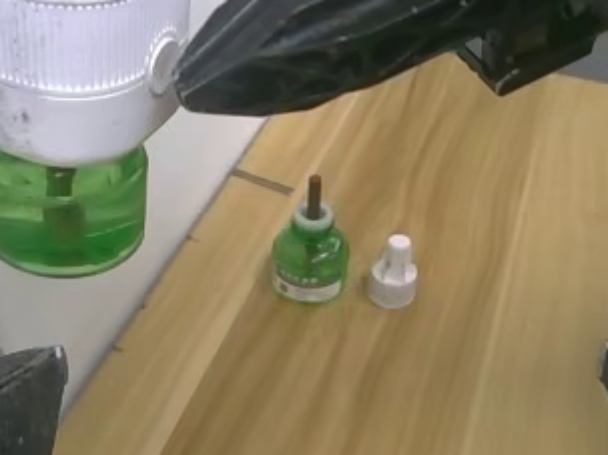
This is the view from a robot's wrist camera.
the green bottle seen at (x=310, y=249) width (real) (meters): 0.04
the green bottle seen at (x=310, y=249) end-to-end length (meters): 0.07
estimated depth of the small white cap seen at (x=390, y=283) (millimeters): 440
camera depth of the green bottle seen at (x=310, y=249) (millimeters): 436
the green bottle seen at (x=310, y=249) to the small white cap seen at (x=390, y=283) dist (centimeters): 5
